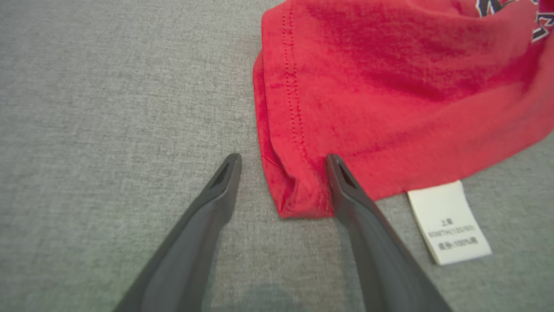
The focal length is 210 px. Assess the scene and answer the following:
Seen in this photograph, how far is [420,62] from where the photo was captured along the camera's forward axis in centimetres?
11.7

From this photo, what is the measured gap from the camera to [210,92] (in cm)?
11.0

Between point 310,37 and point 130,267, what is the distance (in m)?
0.14

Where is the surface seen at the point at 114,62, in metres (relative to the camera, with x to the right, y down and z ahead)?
(-0.089, -0.045, 0.110)

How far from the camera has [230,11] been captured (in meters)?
0.15

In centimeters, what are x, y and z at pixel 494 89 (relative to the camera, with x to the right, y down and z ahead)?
(13.6, -3.5, 12.6)

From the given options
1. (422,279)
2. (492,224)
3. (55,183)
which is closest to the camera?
(422,279)

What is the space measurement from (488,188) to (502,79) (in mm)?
77

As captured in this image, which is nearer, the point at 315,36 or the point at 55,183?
the point at 55,183

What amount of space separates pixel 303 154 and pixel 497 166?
0.12 m

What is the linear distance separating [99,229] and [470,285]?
148 millimetres

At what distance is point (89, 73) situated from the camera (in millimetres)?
105

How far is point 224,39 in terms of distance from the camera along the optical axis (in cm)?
13.3

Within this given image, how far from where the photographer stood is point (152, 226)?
0.08 metres

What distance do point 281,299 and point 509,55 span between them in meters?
0.19

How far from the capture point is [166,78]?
11.0cm

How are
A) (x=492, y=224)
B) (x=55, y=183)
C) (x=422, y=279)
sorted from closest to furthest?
1. (x=422, y=279)
2. (x=55, y=183)
3. (x=492, y=224)

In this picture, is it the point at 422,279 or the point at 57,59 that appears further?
the point at 57,59

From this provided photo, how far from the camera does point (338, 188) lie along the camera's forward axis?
83 mm

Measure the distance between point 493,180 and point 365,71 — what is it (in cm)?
9.2

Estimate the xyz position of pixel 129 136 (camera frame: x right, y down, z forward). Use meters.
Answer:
(-0.066, -0.004, 0.091)

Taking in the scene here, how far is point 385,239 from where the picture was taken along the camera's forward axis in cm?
6.3
